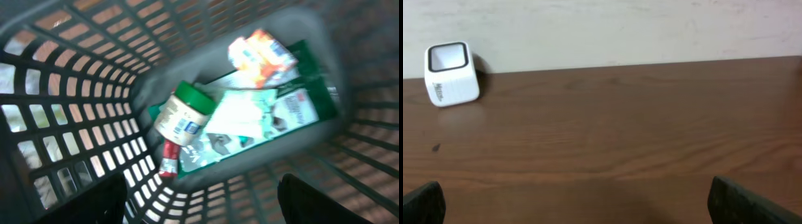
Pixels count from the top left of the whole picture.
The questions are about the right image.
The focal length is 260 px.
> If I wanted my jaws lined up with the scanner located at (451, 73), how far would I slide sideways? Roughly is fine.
My estimate is 21 cm left.
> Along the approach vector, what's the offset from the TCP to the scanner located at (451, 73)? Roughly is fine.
Roughly 37 cm ahead of the tips.
